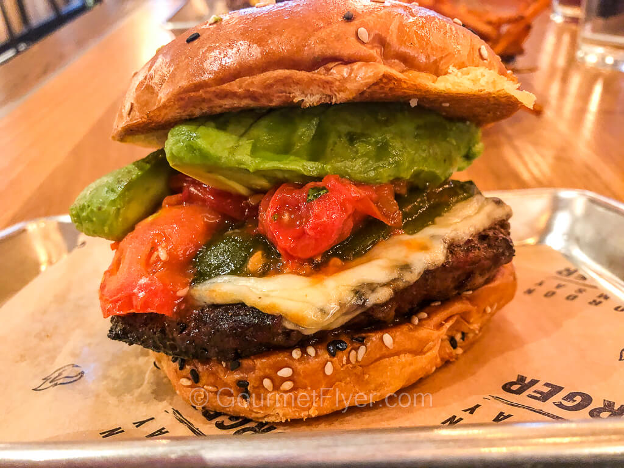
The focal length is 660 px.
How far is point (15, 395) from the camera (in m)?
0.182
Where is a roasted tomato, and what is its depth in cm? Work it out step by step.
Position in the image: (322, 214)
Edges: (258, 226), (394, 199)
Span in pixels = √((394 − 258)² + (226 − 199)²) = 139 px
Real span ≈ 3.5 cm
Distance from the camera = focal length × real span / span in pixels = 660 × 3.5 / 139 = 16.6 cm
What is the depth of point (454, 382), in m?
0.179
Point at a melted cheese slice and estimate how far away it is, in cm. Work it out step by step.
Position in the image: (357, 275)
Edges: (200, 302), (509, 214)
Span in pixels = √((509 − 200)² + (302 − 214)²) = 321 px
Real span ≈ 8.0 cm
Distance from the camera = focal length × real span / span in pixels = 660 × 8.0 / 321 = 16.4 cm
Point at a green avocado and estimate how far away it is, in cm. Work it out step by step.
Position in the image: (322, 145)
Edges: (164, 150), (479, 142)
Span in pixels = √((479 − 164)² + (150 − 142)²) = 315 px
Real span ≈ 8.0 cm
Distance from the camera = focal length × real span / span in pixels = 660 × 8.0 / 315 = 16.8 cm
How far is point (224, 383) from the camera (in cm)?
17.1
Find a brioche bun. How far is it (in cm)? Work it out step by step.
Position in the image: (348, 368)
Edges: (186, 400), (511, 298)
Span in pixels = √((511 − 186)² + (400 − 298)²) = 341 px
Real span ≈ 8.9 cm
Distance from the camera = focal length × real span / span in pixels = 660 × 8.9 / 341 = 17.2 cm
